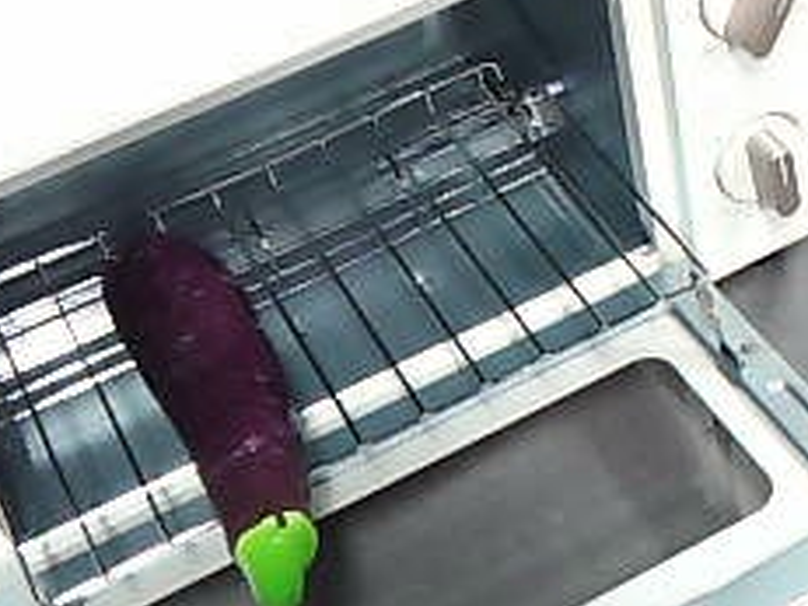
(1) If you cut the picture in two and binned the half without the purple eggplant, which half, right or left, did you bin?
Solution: right
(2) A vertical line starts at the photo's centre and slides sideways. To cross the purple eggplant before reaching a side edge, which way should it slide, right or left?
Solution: left
